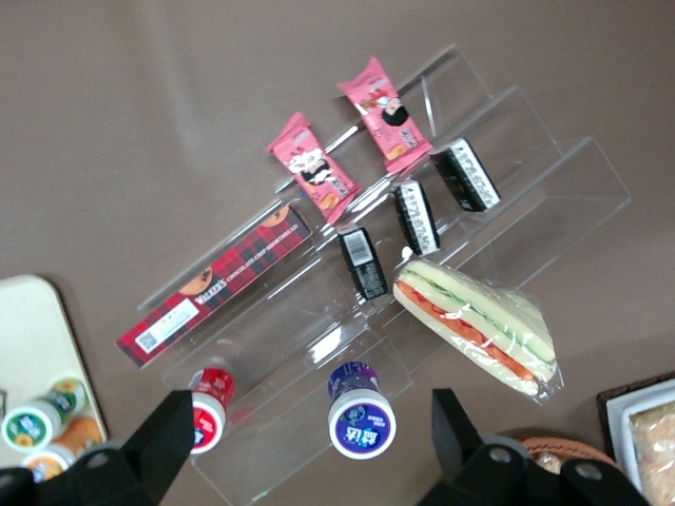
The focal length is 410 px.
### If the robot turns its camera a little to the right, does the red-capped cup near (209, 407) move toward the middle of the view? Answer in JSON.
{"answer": "no"}

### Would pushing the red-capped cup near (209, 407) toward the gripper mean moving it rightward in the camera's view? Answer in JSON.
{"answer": "yes"}

